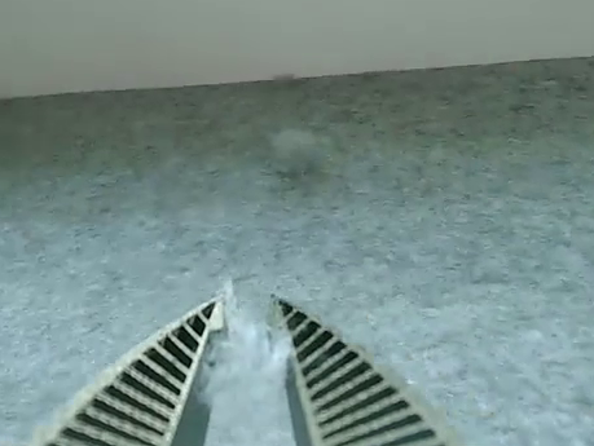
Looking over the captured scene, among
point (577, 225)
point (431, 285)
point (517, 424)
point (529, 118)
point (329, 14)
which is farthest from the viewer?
point (329, 14)

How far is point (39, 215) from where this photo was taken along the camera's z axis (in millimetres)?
338

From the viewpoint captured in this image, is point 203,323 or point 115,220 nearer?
point 203,323

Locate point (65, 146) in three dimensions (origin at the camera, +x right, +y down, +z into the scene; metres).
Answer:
(-0.161, -0.053, 0.397)

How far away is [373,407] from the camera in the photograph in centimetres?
9.6

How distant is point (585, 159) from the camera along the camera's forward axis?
0.339 metres

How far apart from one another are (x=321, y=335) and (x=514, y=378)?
14.7 centimetres

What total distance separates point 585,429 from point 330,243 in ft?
0.444

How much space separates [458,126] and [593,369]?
0.610 feet

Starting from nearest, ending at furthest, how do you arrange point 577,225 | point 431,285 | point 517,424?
1. point 517,424
2. point 431,285
3. point 577,225

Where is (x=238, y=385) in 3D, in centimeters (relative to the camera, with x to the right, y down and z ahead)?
(-1.1, 3.1, 11.2)

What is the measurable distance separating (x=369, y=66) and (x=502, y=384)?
0.914 feet

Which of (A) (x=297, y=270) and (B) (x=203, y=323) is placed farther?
(A) (x=297, y=270)

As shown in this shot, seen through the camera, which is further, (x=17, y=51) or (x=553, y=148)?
(x=17, y=51)

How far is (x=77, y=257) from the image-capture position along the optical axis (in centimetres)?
30.6

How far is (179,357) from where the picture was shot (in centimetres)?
11.0

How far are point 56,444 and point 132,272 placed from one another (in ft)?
0.710

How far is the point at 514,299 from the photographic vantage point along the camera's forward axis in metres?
0.263

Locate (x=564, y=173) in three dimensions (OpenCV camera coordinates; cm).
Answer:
(14.6, -2.7, 33.0)

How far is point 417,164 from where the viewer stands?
1.140 ft

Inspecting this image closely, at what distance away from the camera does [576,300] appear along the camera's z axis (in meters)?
0.261

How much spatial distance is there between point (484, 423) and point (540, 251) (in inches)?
3.97

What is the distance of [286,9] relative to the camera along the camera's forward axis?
1.364ft
